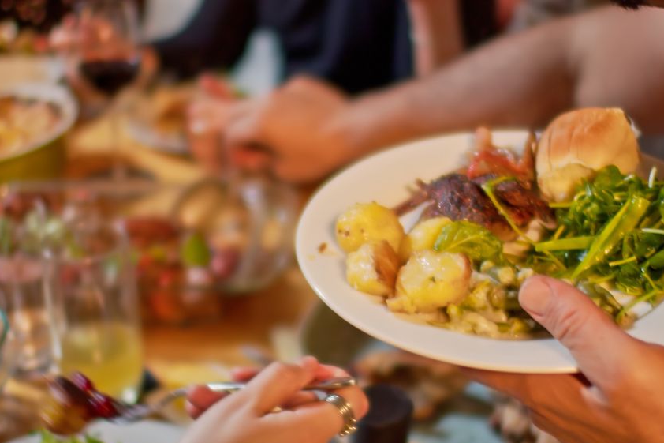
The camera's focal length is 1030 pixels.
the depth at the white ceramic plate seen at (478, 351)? It's 53.8cm away.
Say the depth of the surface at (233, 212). 100.1cm or so.
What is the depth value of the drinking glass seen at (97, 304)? 80.5cm, roughly.
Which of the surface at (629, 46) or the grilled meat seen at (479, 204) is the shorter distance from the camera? The grilled meat seen at (479, 204) is in front.
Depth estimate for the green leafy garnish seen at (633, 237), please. The green leafy garnish seen at (633, 237) sits about 58.4cm away.
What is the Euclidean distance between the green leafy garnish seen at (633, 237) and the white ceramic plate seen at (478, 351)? The distance is about 12.0cm.
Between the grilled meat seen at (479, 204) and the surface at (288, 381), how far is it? 15.5cm
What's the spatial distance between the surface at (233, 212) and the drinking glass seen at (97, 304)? Estimated: 22.7cm.
